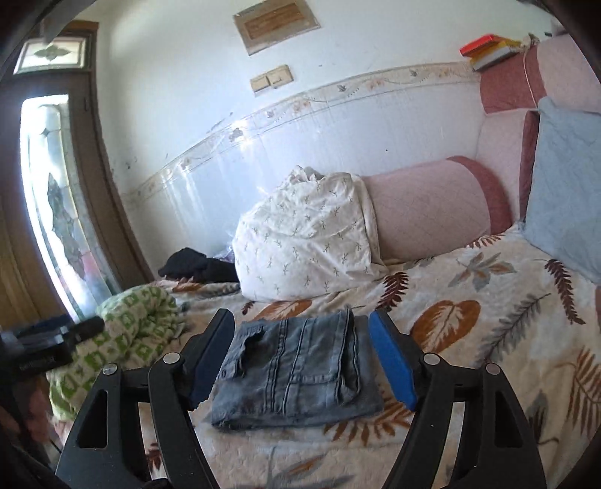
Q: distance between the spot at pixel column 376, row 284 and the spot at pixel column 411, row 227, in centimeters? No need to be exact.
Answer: Around 18 centimeters.
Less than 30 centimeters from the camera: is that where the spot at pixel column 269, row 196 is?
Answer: No.
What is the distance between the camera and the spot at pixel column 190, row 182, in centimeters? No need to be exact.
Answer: That's 97 centimeters.
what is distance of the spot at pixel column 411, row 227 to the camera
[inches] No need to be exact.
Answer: Estimated at 21 inches.
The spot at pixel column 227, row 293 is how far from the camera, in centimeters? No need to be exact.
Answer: The spot at pixel column 227, row 293 sits about 67 centimeters away.
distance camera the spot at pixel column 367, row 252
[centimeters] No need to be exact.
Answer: I'd say 50 centimeters.
